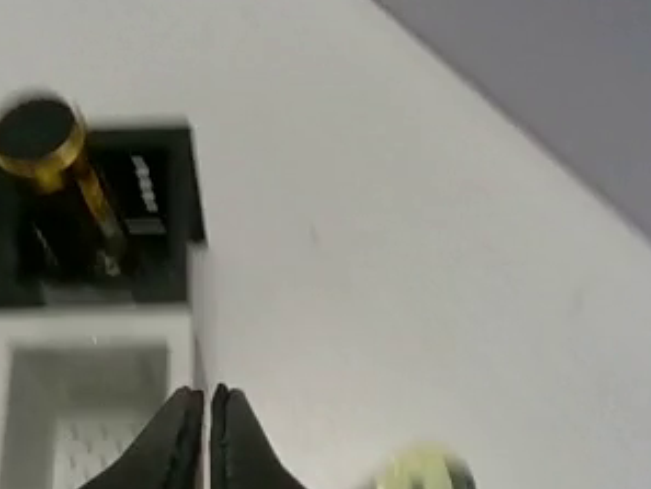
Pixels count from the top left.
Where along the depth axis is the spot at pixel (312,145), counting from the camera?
61.7 cm.
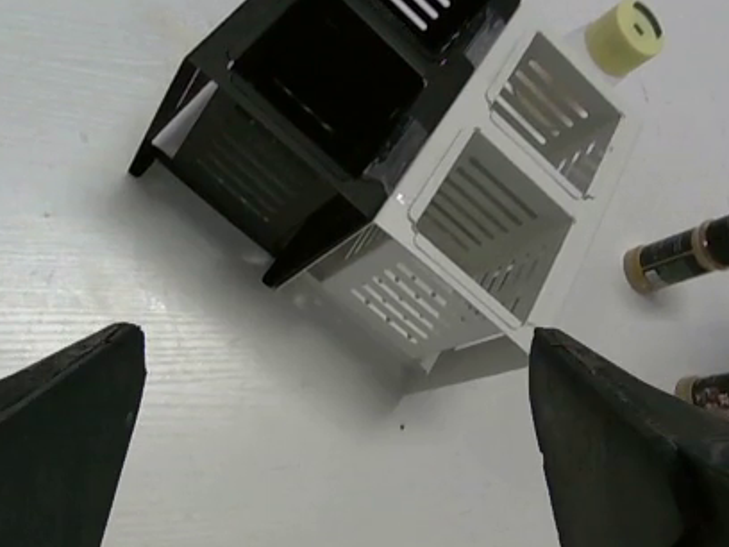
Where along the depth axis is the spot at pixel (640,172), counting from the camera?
62.7 cm.
